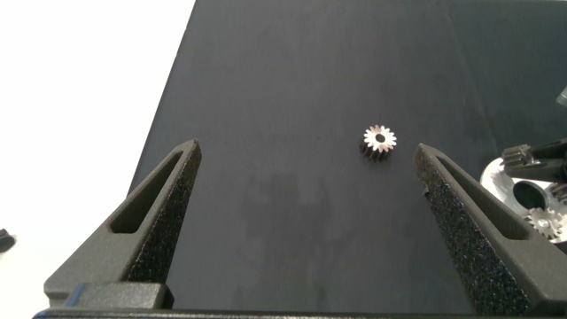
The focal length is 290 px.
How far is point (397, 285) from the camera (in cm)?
36.9
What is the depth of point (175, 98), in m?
0.517
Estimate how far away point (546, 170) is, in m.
0.347
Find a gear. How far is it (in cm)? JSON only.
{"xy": [378, 143], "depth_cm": 43.7}
